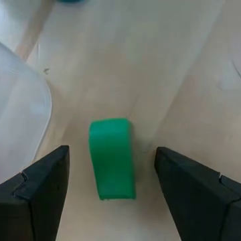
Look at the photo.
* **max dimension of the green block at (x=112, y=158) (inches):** 1.4
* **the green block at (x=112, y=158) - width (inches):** 0.7
